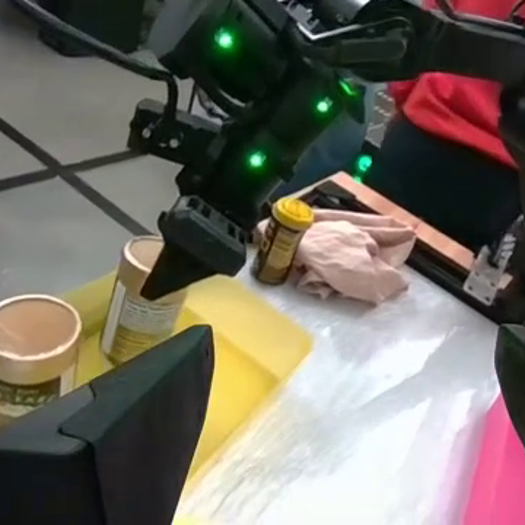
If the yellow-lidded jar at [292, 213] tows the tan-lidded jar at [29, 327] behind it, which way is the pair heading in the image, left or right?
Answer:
right
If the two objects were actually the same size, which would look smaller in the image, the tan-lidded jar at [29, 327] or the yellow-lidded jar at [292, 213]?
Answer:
the yellow-lidded jar
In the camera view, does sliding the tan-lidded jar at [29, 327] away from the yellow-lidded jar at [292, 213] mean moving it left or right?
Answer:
left
